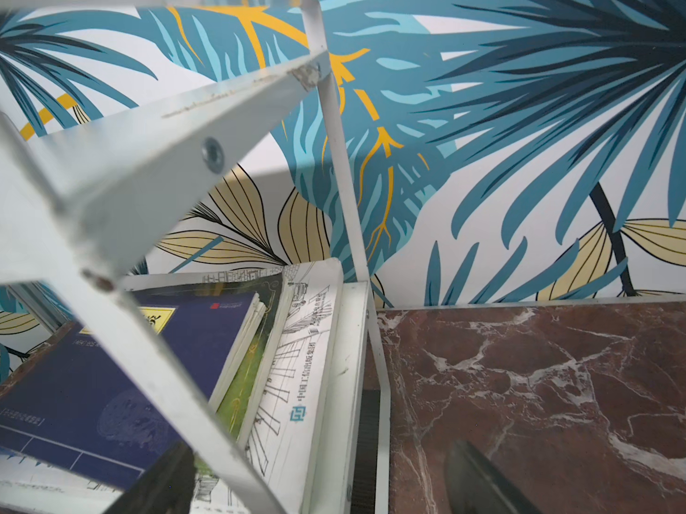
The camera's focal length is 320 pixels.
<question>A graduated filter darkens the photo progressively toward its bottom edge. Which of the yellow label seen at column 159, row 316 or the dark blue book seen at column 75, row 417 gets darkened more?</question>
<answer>the dark blue book</answer>
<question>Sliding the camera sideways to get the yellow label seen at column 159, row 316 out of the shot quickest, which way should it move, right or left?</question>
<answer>right</answer>
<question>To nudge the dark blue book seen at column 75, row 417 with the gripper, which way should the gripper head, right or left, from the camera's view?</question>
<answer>left</answer>
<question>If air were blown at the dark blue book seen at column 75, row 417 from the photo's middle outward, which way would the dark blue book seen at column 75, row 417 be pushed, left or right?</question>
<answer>left</answer>
